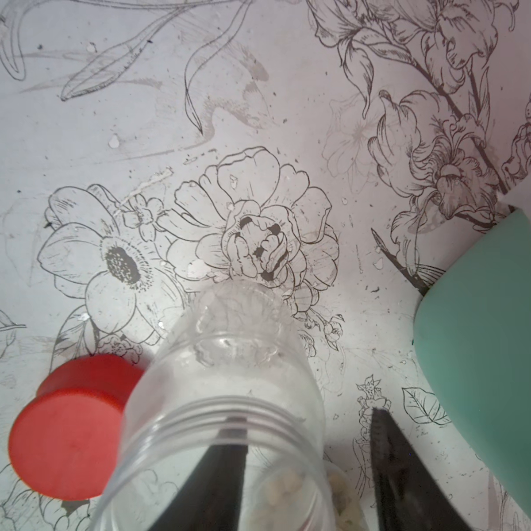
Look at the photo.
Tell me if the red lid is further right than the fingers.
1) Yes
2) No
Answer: 2
